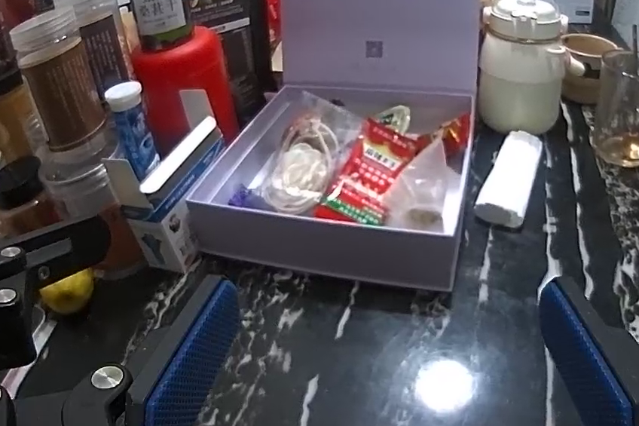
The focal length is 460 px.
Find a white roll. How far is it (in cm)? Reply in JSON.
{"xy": [510, 179], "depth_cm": 42.6}
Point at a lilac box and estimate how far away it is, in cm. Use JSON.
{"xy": [324, 254], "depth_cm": 34.9}
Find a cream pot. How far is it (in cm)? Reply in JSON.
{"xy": [524, 73], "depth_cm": 46.6}
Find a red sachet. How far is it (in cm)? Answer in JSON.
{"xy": [373, 179], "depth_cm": 41.7}
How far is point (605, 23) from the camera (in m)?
0.895
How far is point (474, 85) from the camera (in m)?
0.486
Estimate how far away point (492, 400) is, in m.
0.262
